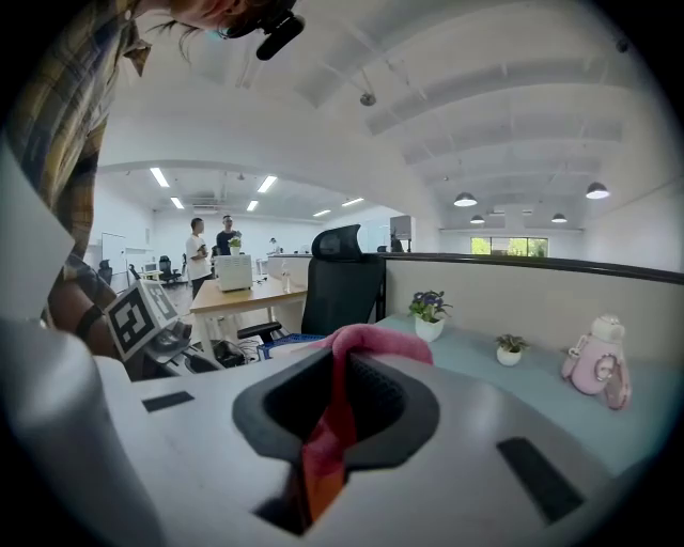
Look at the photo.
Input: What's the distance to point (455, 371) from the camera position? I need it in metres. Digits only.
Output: 0.29
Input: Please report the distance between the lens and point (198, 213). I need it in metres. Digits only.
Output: 4.16
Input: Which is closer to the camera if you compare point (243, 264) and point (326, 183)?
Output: point (243, 264)
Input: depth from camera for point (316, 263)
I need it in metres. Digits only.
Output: 0.93
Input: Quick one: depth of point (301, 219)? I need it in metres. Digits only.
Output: 5.61
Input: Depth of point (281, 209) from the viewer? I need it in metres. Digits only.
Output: 5.34
